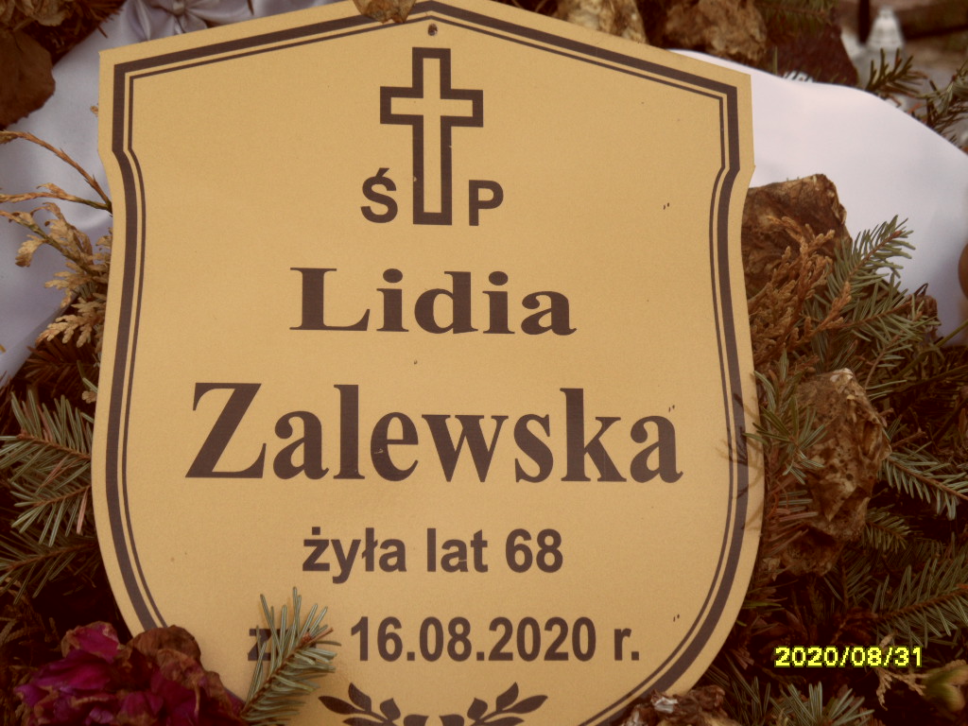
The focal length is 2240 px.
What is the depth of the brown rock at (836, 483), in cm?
76.5
